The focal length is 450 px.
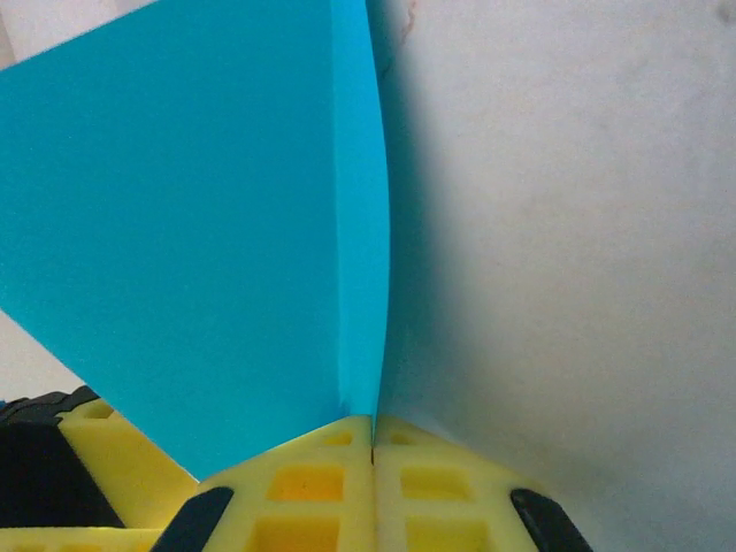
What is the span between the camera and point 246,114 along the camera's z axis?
0.084 meters

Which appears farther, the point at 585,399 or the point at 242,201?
the point at 242,201

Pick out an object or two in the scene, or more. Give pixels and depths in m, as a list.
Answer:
- paper plane (196,230): 0.090 m

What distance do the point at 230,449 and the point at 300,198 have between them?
6.5cm

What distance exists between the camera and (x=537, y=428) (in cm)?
7.8

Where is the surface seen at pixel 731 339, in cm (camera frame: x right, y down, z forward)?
(4.2, 0.7, 5.2)

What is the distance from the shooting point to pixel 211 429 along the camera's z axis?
108 mm

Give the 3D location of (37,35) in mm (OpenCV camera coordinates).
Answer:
(-242, -178, 331)

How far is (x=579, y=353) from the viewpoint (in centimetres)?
6.7

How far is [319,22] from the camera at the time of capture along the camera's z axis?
8.0 centimetres

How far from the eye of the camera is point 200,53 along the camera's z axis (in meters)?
0.080

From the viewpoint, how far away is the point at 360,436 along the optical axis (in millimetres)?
80

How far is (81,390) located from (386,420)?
0.450 feet

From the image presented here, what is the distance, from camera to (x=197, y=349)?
3.90 inches

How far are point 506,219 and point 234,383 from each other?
0.230 feet

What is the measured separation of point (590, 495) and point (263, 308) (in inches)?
2.74

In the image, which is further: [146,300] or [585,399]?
[146,300]

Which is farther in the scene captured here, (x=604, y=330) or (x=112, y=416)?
(x=112, y=416)
